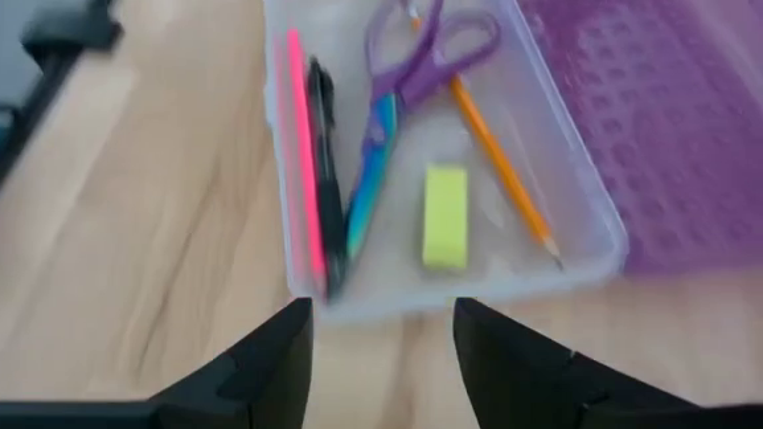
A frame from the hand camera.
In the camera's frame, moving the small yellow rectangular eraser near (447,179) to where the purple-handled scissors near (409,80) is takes 16mm left, 55mm up and 17mm forward.
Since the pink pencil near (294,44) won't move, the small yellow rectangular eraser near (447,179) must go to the left in the image to meet it.
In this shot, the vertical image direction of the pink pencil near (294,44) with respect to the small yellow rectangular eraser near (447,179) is up.
